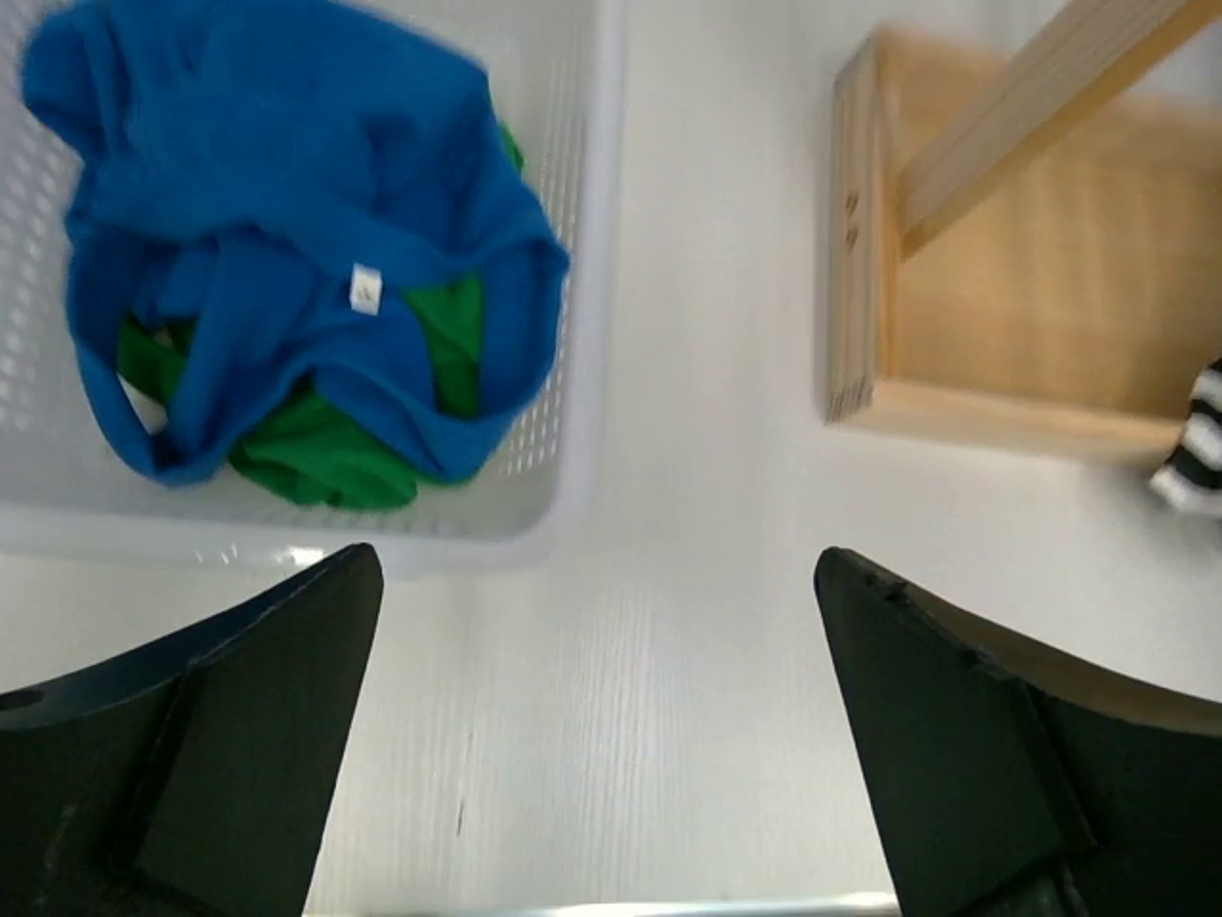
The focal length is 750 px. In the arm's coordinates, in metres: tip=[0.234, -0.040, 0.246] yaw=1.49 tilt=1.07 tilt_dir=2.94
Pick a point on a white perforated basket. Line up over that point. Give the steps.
White perforated basket: pixel (554, 52)
Spot straight below the gripper: (505, 589)
Gap right in the picture ≈ 0.013 m
Gap up in the picture ≈ 0.283 m
Picture right, in the arm's axes = (cos(yaw), sin(yaw)) = (cos(1.49), sin(1.49)) = (0.081, 0.997)
Picture up, in the arm's axes = (-sin(yaw), cos(yaw)) = (-0.997, 0.081)
Move = gap right × picture right + gap up × picture up = 0.013 × (0.081, 0.997) + 0.283 × (-0.997, 0.081) = (-0.281, 0.036) m
Target = tip + move = (0.234, -0.040) + (-0.281, 0.036) = (-0.047, -0.004) m
Length of the move = √((-0.281)² + 0.036²) = 0.283 m
Lined up to begin with (within 0.02 m)? 0.283 ≥ 0.02, so no
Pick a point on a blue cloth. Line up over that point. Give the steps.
Blue cloth: pixel (270, 144)
Spot straight below the gripper: (505, 589)
Gap right in the picture ≈ -0.105 m
Gap up in the picture ≈ 0.164 m
Picture right, in the arm's axes = (cos(yaw), sin(yaw)) = (cos(1.49), sin(1.49)) = (0.081, 0.997)
Picture up, in the arm's axes = (-sin(yaw), cos(yaw)) = (-0.997, 0.081)
Move = gap right × picture right + gap up × picture up = -0.105 × (0.081, 0.997) + 0.164 × (-0.997, 0.081) = (-0.172, -0.091) m
Target = tip + move = (0.234, -0.040) + (-0.172, -0.091) = (0.062, -0.131) m
Length of the move = √((-0.172)² + (-0.091)²) = 0.195 m
Lined up to begin with (within 0.02 m)? 0.195 ≥ 0.02, so no
